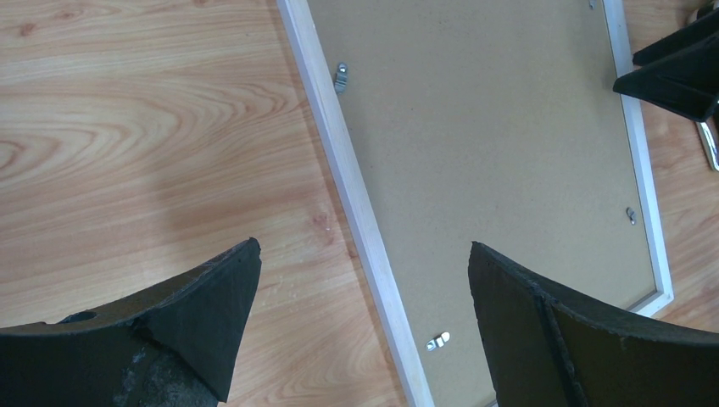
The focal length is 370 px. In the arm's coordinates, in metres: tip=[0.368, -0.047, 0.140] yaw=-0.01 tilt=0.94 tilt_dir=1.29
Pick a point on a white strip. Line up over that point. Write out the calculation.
White strip: pixel (342, 177)
Where the gripper would land: (302, 229)
Gap right in the image ≈ 0.026 m
Gap up in the image ≈ 0.038 m
Image right, in the arm's axes = (cos(yaw), sin(yaw)) = (cos(-0.01), sin(-0.01)) = (1.000, -0.010)
Image up, in the arm's axes = (-sin(yaw), cos(yaw)) = (0.010, 1.000)
Move = gap right × image right + gap up × image up = 0.026 × (1.000, -0.010) + 0.038 × (0.010, 1.000) = (0.026, 0.038) m
Target = tip + move = (0.368, -0.047) + (0.026, 0.038) = (0.394, -0.009) m
Length of the move = √(0.026² + 0.038²) = 0.046 m
Lined up already (within 0.02 m)? 0.046 ≥ 0.02, so no
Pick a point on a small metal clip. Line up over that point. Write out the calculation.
Small metal clip: pixel (340, 76)
Where the gripper would land: (302, 229)
Gap right in the image ≈ 0.024 m
Gap up in the image ≈ 0.112 m
Image right, in the arm's axes = (cos(yaw), sin(yaw)) = (cos(-0.01), sin(-0.01)) = (1.000, -0.010)
Image up, in the arm's axes = (-sin(yaw), cos(yaw)) = (0.010, 1.000)
Move = gap right × image right + gap up × image up = 0.024 × (1.000, -0.010) + 0.112 × (0.010, 1.000) = (0.025, 0.112) m
Target = tip + move = (0.368, -0.047) + (0.025, 0.112) = (0.393, 0.065) m
Length of the move = √(0.025² + 0.112²) = 0.115 m
Lined up already (within 0.02 m)? 0.115 ≥ 0.02, so no
